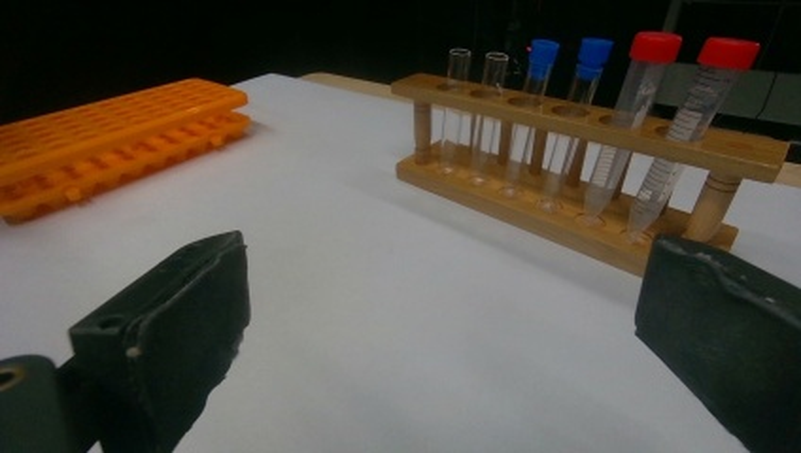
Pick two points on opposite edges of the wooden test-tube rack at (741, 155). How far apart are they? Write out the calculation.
Real size: about 9.0 cm
Edges: (565, 246), (591, 107)
Size in the image = sqrt((591 - 565)^2 + (246 - 107)^2) = 141 px
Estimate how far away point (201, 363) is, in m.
0.070
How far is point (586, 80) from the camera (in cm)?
23.8
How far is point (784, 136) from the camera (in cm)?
167.0
